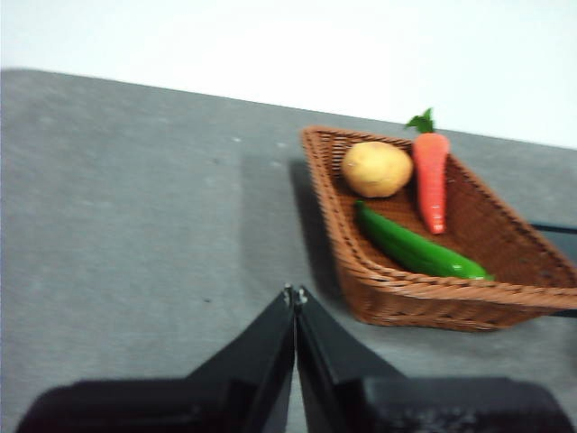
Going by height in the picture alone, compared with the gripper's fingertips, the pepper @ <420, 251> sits higher.
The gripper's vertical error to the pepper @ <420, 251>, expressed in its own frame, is 7.5cm down.
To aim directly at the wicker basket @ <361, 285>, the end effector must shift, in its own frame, down.
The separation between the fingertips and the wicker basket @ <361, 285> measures 15.4cm.
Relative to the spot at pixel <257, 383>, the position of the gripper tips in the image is higher.
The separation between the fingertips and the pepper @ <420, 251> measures 24.2cm.
